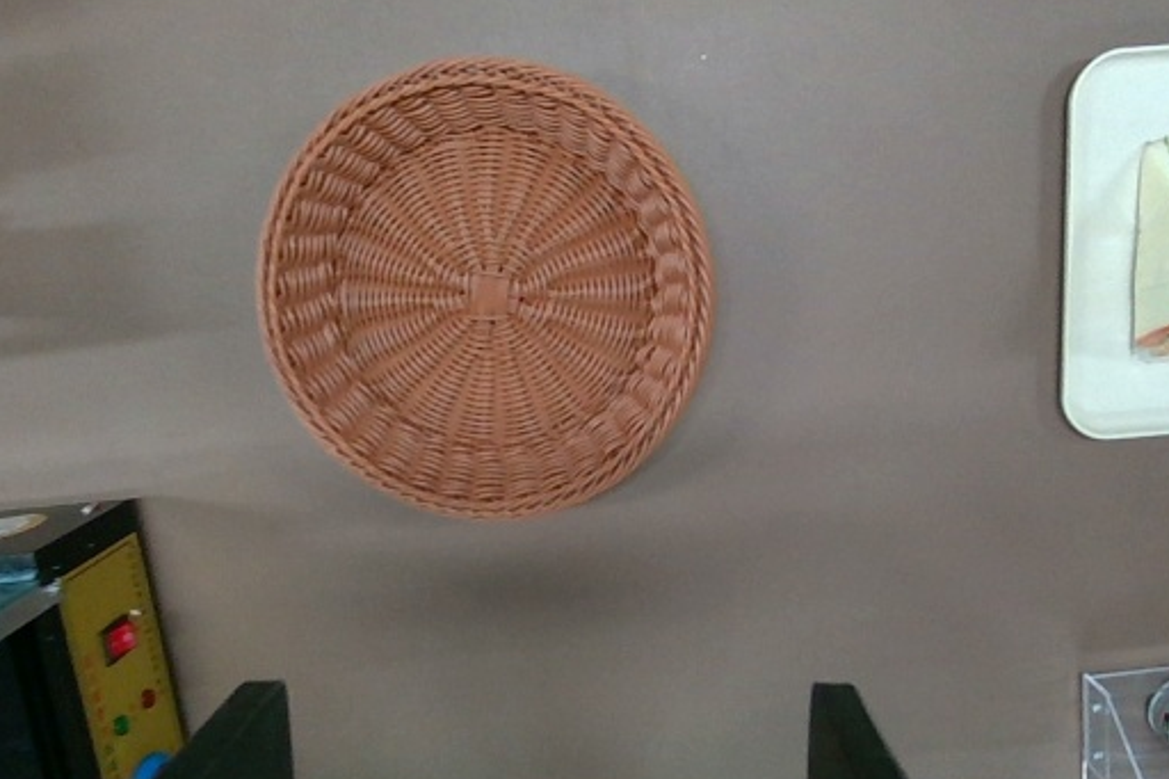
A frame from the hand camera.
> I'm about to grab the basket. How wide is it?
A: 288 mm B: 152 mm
A: 288 mm
